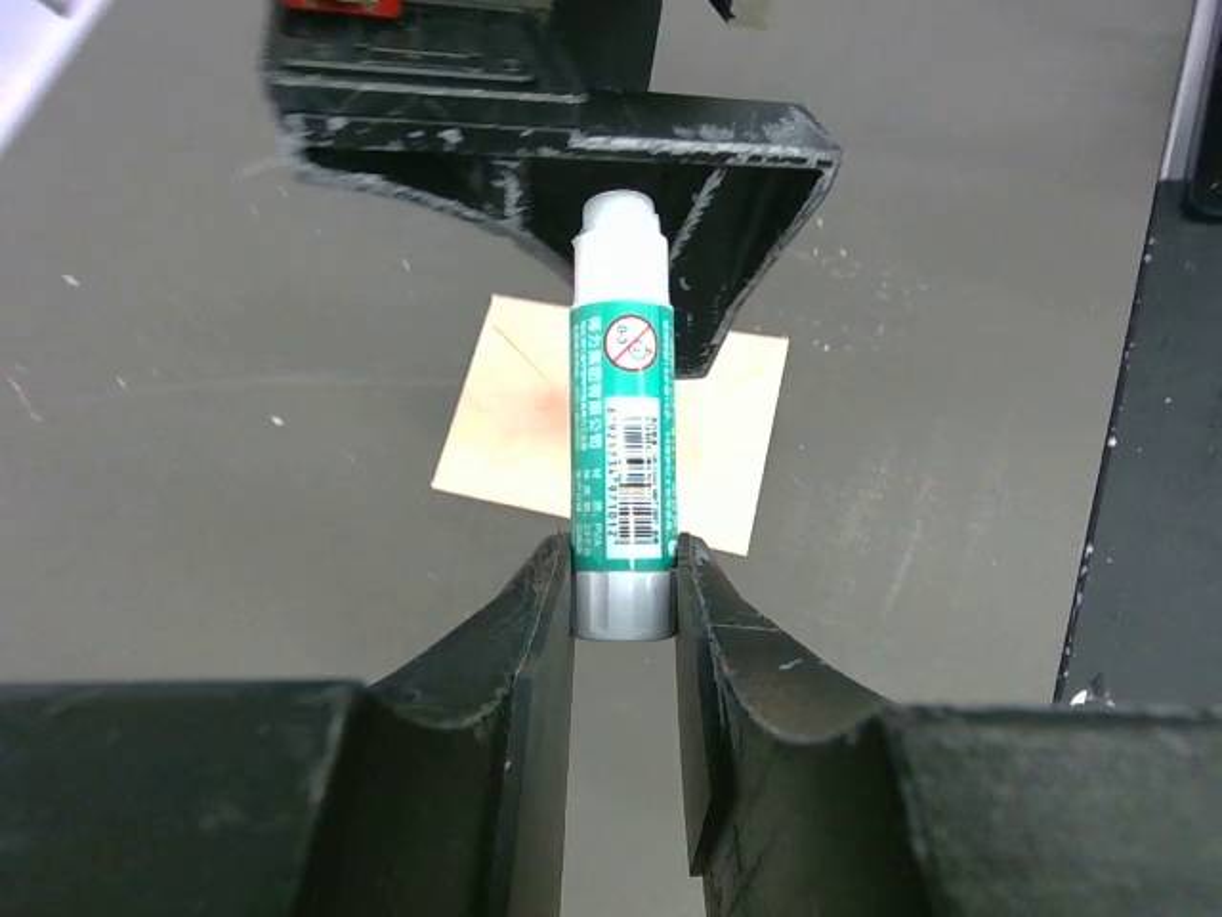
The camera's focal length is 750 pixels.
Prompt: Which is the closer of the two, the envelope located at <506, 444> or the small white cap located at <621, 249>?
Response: The small white cap

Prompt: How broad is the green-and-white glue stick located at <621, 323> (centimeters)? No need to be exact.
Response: 2cm

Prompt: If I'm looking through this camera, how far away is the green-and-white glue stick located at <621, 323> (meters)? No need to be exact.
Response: 0.13m

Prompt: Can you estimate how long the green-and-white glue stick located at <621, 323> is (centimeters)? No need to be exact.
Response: 9cm

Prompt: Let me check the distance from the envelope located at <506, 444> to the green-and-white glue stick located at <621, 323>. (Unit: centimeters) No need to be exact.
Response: 26cm

